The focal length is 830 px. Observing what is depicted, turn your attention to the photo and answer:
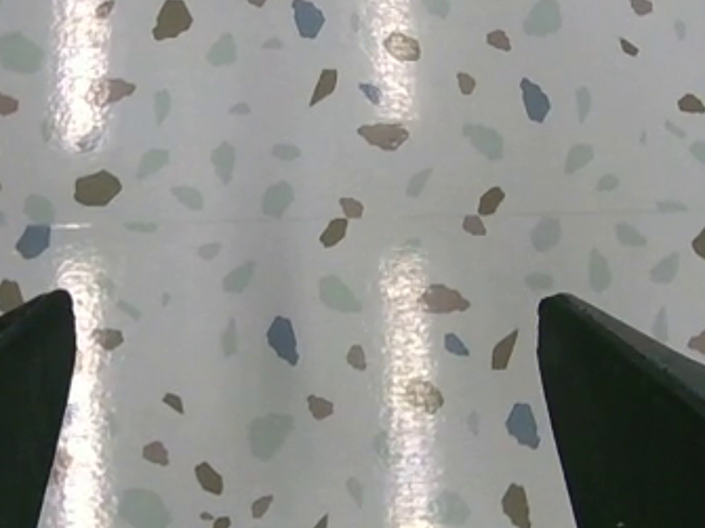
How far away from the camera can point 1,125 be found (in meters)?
0.328

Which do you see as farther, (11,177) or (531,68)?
(531,68)

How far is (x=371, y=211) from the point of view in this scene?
0.342 m

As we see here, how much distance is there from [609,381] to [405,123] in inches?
9.55

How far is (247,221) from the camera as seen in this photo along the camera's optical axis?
33.6 cm

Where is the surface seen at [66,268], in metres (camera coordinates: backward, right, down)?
(-0.326, -0.115, 0.002)

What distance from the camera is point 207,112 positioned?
13.29 inches

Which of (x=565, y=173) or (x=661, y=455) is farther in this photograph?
(x=565, y=173)

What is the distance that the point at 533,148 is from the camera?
0.352 m

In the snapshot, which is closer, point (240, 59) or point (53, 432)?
point (53, 432)

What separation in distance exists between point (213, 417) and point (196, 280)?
0.179ft

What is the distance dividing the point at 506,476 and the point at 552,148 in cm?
13.7

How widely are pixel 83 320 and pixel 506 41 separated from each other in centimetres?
21.2

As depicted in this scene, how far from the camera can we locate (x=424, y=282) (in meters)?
0.342

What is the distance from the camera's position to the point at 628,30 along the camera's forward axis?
14.22 inches

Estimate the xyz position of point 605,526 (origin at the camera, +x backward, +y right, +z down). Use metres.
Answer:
(-0.120, 0.035, 0.037)

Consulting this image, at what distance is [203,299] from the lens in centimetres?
33.2

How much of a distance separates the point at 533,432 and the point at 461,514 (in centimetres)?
4.4

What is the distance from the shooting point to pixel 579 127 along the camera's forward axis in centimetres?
35.5

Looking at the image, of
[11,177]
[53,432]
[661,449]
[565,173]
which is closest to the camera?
[661,449]

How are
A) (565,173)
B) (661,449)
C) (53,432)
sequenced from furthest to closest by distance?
(565,173) → (53,432) → (661,449)

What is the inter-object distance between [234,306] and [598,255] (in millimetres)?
153

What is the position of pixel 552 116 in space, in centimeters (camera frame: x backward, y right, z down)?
(-35.4, 8.5, -6.3)
